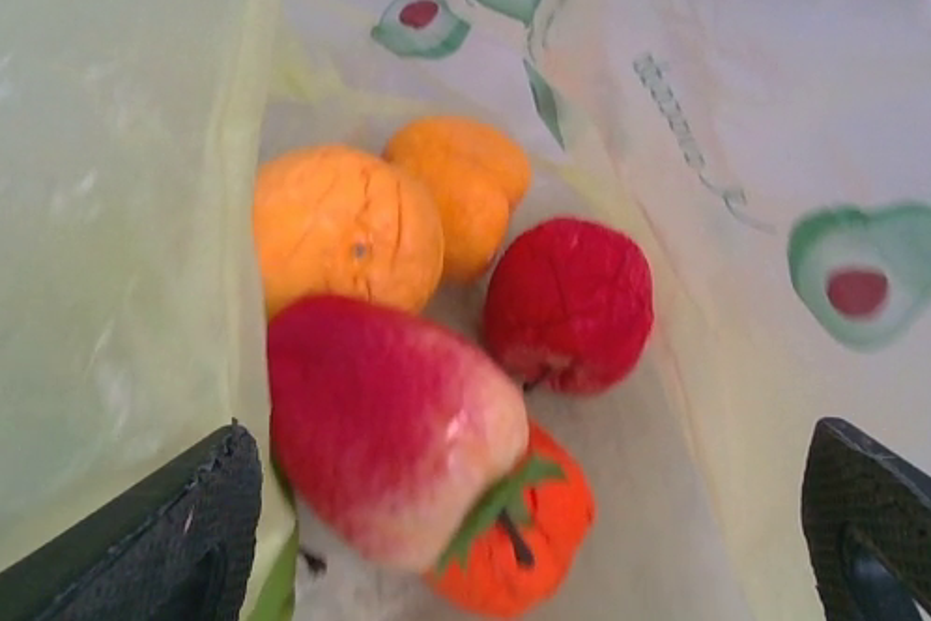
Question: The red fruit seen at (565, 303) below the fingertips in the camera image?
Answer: no

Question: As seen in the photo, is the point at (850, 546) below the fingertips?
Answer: yes

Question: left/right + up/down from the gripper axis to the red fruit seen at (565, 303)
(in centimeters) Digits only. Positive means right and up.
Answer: (+1.3, -7.2)

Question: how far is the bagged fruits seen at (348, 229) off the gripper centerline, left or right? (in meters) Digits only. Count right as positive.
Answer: -0.052

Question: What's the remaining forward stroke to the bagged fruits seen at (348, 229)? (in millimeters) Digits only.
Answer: 115

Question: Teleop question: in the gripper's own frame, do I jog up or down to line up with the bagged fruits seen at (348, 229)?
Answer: down

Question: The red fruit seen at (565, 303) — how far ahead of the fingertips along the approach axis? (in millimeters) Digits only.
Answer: 139

